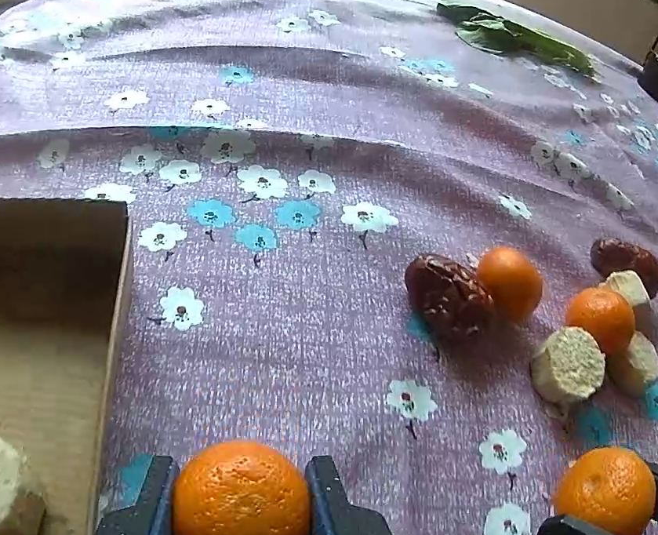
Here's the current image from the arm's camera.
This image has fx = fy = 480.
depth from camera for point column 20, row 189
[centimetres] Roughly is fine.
22 cm
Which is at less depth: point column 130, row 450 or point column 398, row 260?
point column 130, row 450
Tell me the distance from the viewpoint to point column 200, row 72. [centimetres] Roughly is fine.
31 cm
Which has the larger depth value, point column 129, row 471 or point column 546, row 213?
point column 546, row 213
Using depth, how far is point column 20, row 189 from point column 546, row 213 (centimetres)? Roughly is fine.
30 cm
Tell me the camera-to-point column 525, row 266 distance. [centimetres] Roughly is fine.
21 cm
